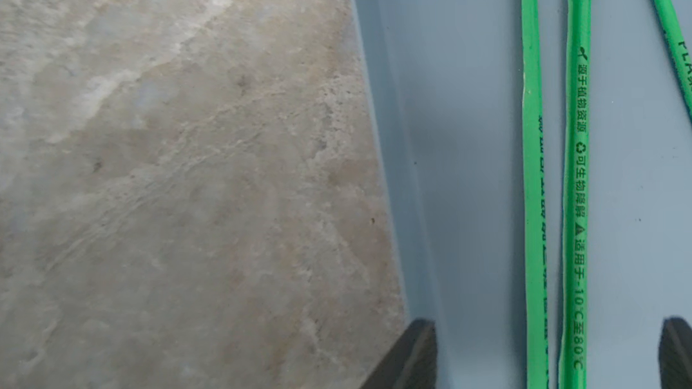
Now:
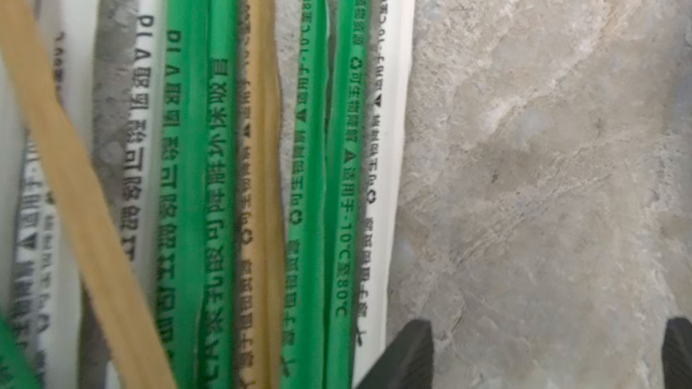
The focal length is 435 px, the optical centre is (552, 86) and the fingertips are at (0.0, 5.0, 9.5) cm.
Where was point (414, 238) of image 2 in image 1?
out of view
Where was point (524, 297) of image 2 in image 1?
[146, 287]
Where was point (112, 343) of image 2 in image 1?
out of view
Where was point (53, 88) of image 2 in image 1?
out of view
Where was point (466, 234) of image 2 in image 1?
[59, 235]
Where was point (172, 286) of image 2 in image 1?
out of view
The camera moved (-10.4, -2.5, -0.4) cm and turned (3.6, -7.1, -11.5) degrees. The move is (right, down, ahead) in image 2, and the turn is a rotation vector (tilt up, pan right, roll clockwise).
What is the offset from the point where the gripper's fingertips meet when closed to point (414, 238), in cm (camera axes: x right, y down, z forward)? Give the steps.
Same point in image 1: out of view, so can't triangulate
Depth ≈ 14.0 cm
Right of the camera ≈ -4.5 cm
Down from the camera ≈ 4.6 cm
From the fingertips = (right, down, depth) - fingertips = (-4.5, 4.6, 14.0) - (0.0, 5.0, 9.5) = (-4.5, -0.4, 4.5) cm
If I closed now, would that point be between the fingertips? no
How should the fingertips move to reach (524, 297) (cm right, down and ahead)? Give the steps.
Same point in image 1: (146, 287)
Lens distortion: small
Corrected for the turn = (146, 287) rotated by (-3.6, 7.1, 11.5) degrees = (198, 224)
Parallax in x = 198 - 524 = -326 px
Pixels from centre = 198 - 552 = -354 px
Depth = (focal length * move right - pixels from centre * move ahead) / parallax = (435 * (-10.4) - (-354) * (-0.4)) / (-326) = (-4524 - 141.6) / (-326) = -4665.6 / (-326) = 14.3 cm
Right of the camera ≈ -0.9 cm
Down from the camera ≈ 6.5 cm
From the fingertips = (right, down, depth) - fingertips = (-0.9, 6.5, 14.3) - (0.0, 5.0, 9.5) = (-0.9, 1.5, 4.8) cm
If I closed now, would that point be between the fingertips? no
